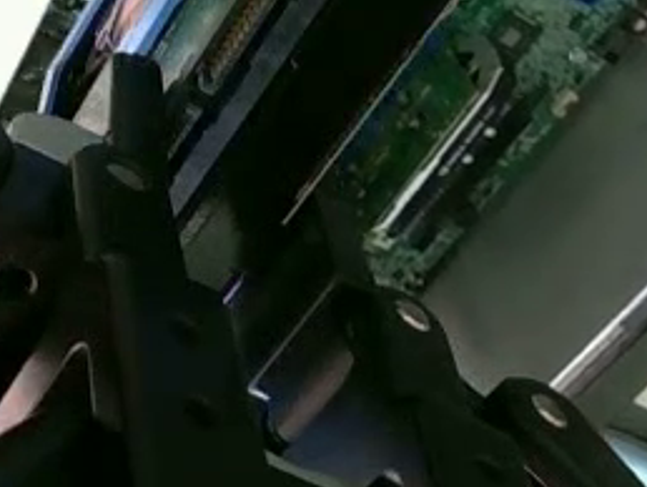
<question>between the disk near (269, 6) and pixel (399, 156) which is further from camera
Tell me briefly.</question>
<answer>Pixel (399, 156) lies farther out.</answer>
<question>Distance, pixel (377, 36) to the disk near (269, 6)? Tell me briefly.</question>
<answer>Around 0.015 m.</answer>
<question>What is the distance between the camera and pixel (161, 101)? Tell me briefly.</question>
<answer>It's 0.135 m away.</answer>
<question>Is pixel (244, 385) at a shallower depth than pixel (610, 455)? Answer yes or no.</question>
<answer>yes</answer>
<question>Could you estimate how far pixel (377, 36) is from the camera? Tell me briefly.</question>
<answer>I'd estimate 0.133 m.</answer>
